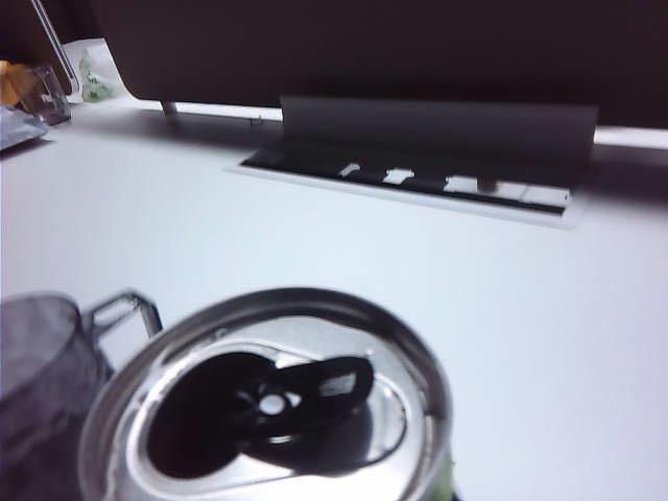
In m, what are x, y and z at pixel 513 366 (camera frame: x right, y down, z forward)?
(0.093, 0.063, 0.257)

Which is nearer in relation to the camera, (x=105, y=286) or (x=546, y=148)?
(x=105, y=286)

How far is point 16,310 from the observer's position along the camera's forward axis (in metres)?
0.22

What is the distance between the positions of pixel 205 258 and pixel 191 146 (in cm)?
31.0

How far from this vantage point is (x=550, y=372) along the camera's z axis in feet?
0.82

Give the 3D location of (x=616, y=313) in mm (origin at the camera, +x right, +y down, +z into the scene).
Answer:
(160, 37, 276)

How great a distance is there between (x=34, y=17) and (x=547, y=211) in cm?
99.9

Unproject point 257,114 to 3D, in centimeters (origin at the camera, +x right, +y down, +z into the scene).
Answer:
(-12.6, -20.6, 72.5)

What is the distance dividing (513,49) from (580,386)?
31.2 cm

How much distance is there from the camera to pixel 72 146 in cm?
76.5

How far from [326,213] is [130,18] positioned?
0.51m

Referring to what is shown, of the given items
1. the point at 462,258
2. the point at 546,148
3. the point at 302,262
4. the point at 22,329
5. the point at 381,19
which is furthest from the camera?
the point at 381,19

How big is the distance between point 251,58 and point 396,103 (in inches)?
9.19

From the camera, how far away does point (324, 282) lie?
34.9 cm

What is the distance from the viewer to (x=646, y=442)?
0.21 metres

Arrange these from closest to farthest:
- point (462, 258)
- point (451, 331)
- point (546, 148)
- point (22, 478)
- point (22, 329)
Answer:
1. point (22, 478)
2. point (22, 329)
3. point (451, 331)
4. point (462, 258)
5. point (546, 148)

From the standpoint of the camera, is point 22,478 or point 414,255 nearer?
point 22,478

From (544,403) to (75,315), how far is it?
8.90 inches

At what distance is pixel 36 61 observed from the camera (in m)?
0.95

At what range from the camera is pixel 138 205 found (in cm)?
52.7

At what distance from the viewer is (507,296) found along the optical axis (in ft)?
0.99

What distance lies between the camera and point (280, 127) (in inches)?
26.07

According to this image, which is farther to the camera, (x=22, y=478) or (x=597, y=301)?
(x=597, y=301)
